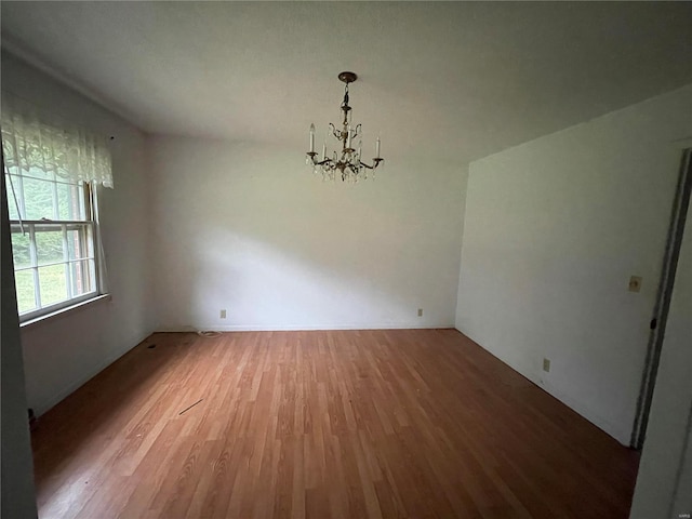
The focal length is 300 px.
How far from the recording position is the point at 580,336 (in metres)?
2.36

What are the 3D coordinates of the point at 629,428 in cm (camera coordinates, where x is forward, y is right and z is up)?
(200, 192, -114)

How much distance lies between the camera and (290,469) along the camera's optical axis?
174cm

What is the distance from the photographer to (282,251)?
3.76 metres

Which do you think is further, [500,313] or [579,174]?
[500,313]

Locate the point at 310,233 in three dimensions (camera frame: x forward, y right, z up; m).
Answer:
(3.78, -0.45, 0.34)

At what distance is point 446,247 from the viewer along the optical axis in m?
4.06

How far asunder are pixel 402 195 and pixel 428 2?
273 cm

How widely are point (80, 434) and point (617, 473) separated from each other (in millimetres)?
3412

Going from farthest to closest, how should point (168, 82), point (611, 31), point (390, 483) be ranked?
point (168, 82) > point (390, 483) > point (611, 31)

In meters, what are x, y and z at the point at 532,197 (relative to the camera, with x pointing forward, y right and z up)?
(2.82, 1.78, 0.59)

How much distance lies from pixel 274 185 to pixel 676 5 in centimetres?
331

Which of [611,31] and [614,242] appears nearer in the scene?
[611,31]

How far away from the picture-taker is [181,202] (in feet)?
11.5

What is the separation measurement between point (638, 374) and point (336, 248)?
294cm

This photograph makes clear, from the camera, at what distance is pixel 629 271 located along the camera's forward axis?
2.02 metres

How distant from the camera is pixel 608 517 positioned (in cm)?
152

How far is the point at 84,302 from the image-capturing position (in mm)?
2480

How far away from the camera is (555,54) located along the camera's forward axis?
1481 millimetres

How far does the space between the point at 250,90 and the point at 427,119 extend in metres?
1.40

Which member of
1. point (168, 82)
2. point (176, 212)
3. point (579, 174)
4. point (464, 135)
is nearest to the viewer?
point (168, 82)

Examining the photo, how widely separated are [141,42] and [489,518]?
9.88 ft

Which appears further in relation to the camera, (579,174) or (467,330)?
(467,330)
